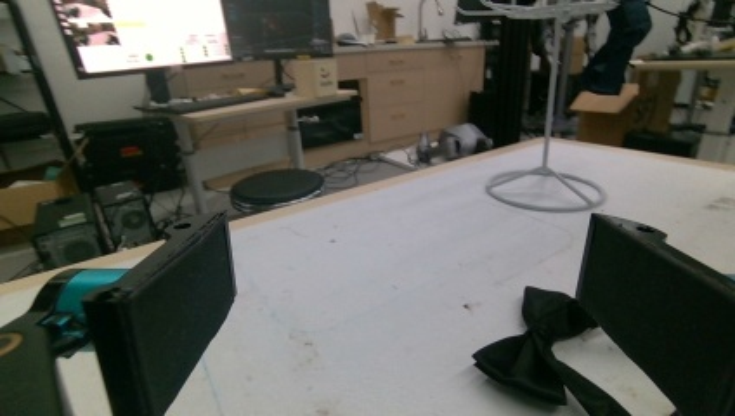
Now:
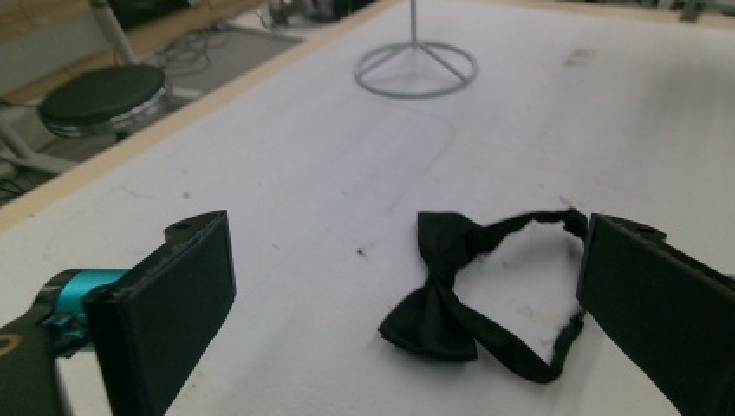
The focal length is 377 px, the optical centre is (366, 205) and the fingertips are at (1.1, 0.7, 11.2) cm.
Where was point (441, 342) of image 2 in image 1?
[531, 379]
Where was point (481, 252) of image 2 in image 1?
[584, 330]
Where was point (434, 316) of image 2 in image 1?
[527, 359]
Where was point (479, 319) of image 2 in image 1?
[571, 373]
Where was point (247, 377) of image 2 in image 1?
[350, 367]
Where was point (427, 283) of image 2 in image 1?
[525, 333]
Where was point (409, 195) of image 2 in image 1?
[520, 276]
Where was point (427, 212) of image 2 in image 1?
[535, 287]
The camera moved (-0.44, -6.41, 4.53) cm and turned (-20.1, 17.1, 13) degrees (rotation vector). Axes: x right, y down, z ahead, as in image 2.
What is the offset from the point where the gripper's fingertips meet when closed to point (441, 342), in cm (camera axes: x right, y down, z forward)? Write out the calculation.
Match in image 1: (531, 379)
Lens distortion: small
Corrected for the turn = (531, 379) rotated by (20.1, -17.1, -13) degrees = (417, 206)
Disparity in y = 206 − 342 = -136 px
Pixels from centre = 206 − 205 = 1 px
Depth = (focal length × move down − pixels from centre × move ahead) ÷ disparity = (377 × (-6.41) − 1 × 4.53) ÷ (-136) = (-2416.57 − 4.53) ÷ (-136) = -2421.1 ÷ (-136) = 17.8 cm
Right of the camera = (x − centre x) × depth ÷ focal length = (441 − 366) × 17.8 ÷ 377 = 3.5 cm
Down from the camera = (y − centre y) × depth ÷ focal length = (342 − 205) × 17.8 ÷ 377 = 6.5 cm
From the fingertips = (right, down, depth) − fingertips = (3.5, 6.5, 17.8) − (1.1, 0.7, 11.2) = (2.4, 5.8, 6.6) cm
Between the fingers? no
